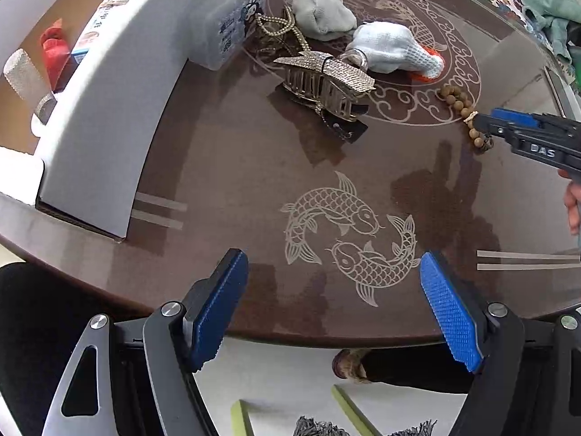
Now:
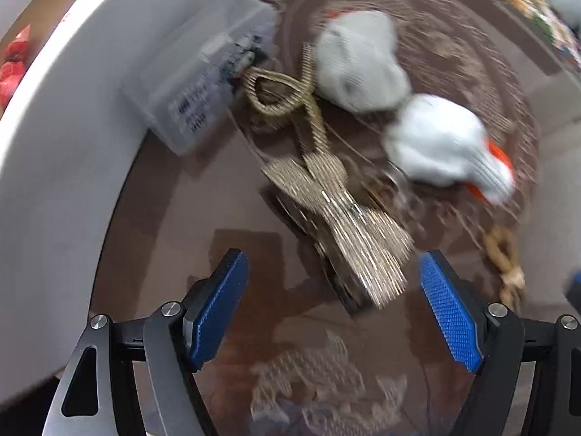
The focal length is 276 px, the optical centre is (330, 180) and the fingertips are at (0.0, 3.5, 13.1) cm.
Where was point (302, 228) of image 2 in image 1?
[304, 99]
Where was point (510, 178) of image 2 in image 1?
[444, 63]
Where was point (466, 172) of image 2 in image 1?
[404, 55]
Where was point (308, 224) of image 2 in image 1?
[308, 91]
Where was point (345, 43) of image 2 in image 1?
out of view
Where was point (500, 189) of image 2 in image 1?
[437, 67]
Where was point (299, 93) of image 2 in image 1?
[288, 25]
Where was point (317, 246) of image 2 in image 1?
[316, 108]
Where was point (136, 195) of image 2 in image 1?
[179, 101]
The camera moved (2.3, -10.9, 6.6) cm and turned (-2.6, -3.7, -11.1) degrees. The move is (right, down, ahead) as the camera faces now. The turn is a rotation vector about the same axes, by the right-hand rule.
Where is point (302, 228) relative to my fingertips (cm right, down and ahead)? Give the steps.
Match in image 1: (304, 99)
Lens distortion: small
Corrected for the turn = (304, 99) rotated by (2.6, 3.7, 11.1) degrees = (339, 84)
Shift in y = 84 - 228 = -144 px
Pixels from centre = 84 - 180 = -96 px
Depth = (focal length * move down - pixels from centre * move ahead) / shift = (276 * (-10.9) - (-96) * 6.6) / (-144) = (-3008.4 - (-633.6)) / (-144) = -2374.8 / (-144) = 16.5 cm
Right of the camera = (x - centre x) * depth / focal length = (302 - 330) * 16.5 / 276 = -1.7 cm
Down from the camera = (y - centre y) * depth / focal length = (228 - 180) * 16.5 / 276 = 2.9 cm
Offset = (right, down, depth) - fingertips = (-1.7, 2.9, 16.5) - (0.0, 3.5, 13.1) = (-1.7, -0.6, 3.4) cm
Would closing now pinch that exact spot? no
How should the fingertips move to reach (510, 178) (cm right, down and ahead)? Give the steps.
Match in image 1: (444, 63)
Lens distortion: too large to triangulate
Depth: about 17.2 cm
Right of the camera: about 13.2 cm
Down from the camera: about -0.2 cm
Offset = (right, down, depth) - fingertips = (13.2, -0.2, 17.2) - (0.0, 3.5, 13.1) = (13.2, -3.7, 4.1) cm
Would closing now pinch that exact spot? no
